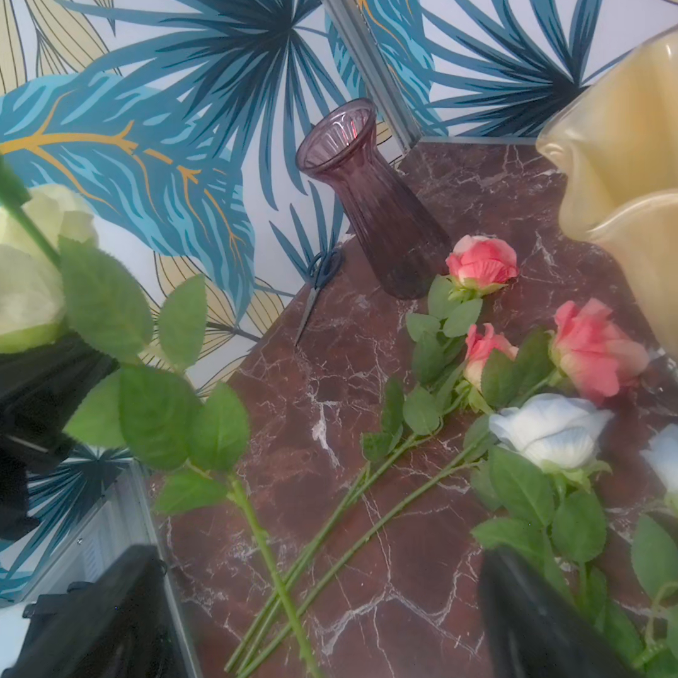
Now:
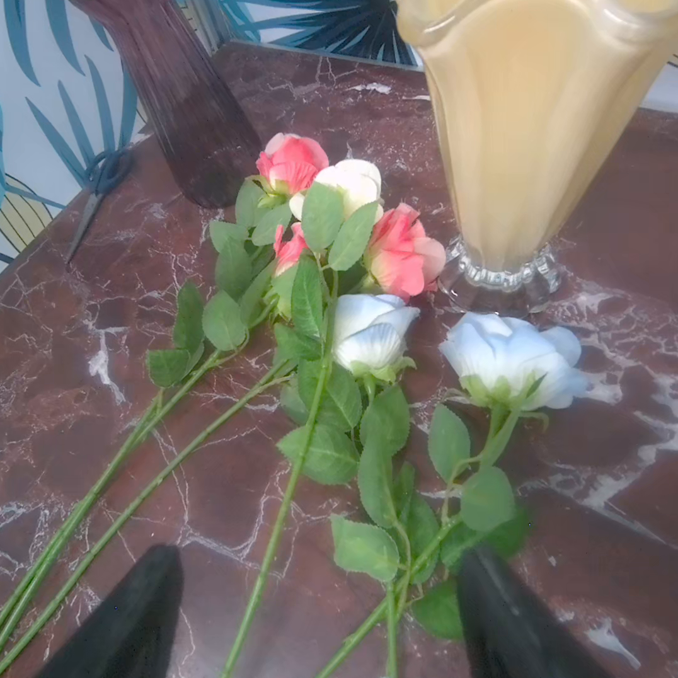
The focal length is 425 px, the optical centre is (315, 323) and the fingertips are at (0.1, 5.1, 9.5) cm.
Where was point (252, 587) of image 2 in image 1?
[447, 654]
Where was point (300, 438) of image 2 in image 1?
[494, 528]
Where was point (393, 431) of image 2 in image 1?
[588, 536]
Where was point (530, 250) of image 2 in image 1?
out of view
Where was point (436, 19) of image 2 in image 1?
[597, 221]
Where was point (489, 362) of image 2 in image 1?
out of view
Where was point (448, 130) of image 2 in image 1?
[628, 277]
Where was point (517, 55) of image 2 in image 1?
out of view
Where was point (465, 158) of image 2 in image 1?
[649, 297]
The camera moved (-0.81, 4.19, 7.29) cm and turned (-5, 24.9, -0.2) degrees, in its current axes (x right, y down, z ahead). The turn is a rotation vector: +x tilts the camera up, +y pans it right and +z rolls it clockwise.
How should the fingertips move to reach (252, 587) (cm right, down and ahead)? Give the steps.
Match in image 1: (447, 654)
Lens distortion: small
Corrected for the turn = (447, 654) rotated by (5, -24.9, 0.2) degrees = (255, 588)
Disparity in x = 255 - 252 = 3 px, too small to triangulate
Estimated depth ≈ 28.9 cm
Right of the camera ≈ -4.3 cm
Down from the camera ≈ 16.8 cm
From the fingertips = (right, down, depth) - fingertips = (-4.3, 16.8, 28.9) - (0.1, 5.1, 9.5) = (-4.4, 11.7, 19.4) cm
Between the fingers? no
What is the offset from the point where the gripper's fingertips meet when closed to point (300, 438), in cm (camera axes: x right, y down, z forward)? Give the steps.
Match in image 1: (494, 528)
Lens distortion: small, but non-square pixels can throw off triangulation
Estimated depth ≈ 28.1 cm
Right of the camera ≈ -1.0 cm
Down from the camera ≈ 7.1 cm
From the fingertips = (right, down, depth) - fingertips = (-1.0, 7.1, 28.1) - (0.1, 5.1, 9.5) = (-1.1, 2.0, 18.6) cm
Between the fingers? no
